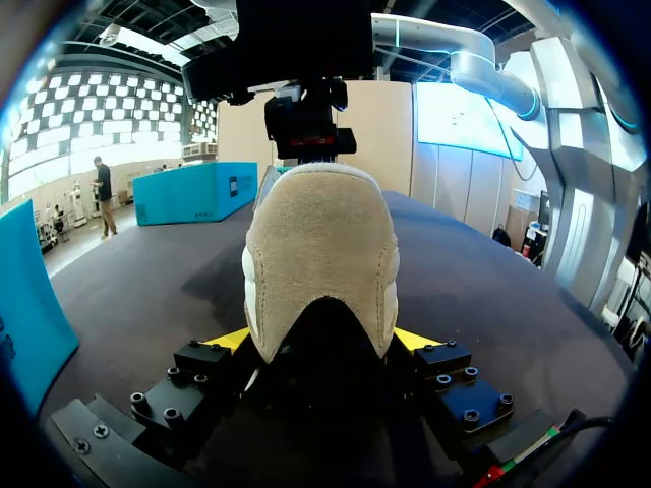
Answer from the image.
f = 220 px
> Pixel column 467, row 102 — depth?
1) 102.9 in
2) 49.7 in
2
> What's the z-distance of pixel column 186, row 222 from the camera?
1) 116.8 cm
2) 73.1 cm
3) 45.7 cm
3
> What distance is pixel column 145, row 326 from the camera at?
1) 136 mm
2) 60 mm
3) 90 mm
1
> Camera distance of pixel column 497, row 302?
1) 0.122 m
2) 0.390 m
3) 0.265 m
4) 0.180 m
4
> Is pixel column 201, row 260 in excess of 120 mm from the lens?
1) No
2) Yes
2
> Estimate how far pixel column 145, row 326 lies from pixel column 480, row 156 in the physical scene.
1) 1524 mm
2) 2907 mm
2
